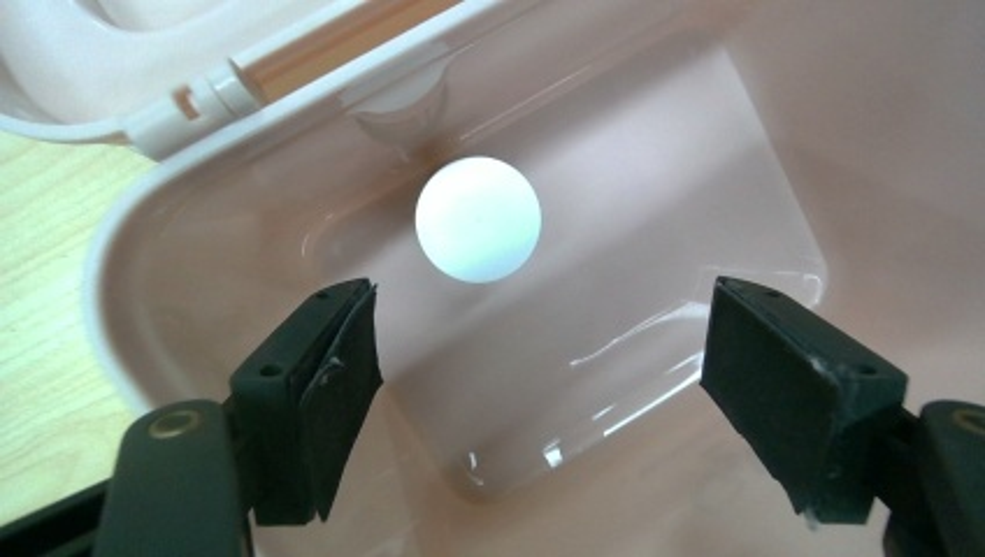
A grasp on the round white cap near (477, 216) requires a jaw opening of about 0.040 metres.
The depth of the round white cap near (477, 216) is 0.160 metres.
